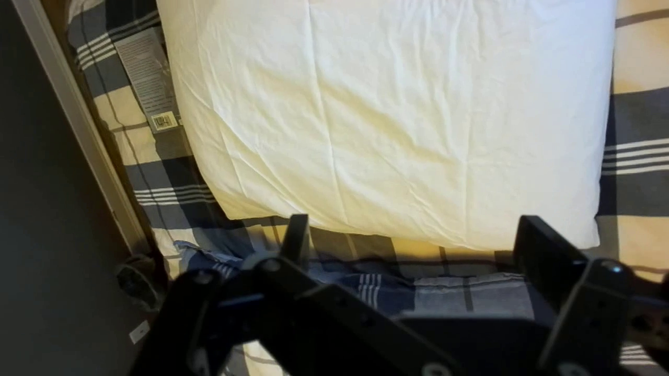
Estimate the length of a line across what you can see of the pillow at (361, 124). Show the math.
Physical size ≈ 56.6 cm
Endpoints: (185, 124), (604, 124)
Apparent size = 604 − 185 = 419 px
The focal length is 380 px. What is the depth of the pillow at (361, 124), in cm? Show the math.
Distance = focal length × physical size ÷ apparent size = 380 × 56.6 ÷ 419 = 51.3 cm
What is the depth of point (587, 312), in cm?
8.8
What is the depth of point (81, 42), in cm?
79.8
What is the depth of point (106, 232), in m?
2.040
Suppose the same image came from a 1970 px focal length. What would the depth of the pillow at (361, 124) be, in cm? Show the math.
Distance = focal length × physical size ÷ apparent size = 1970 × 56.6 ÷ 419 = 266.1 cm
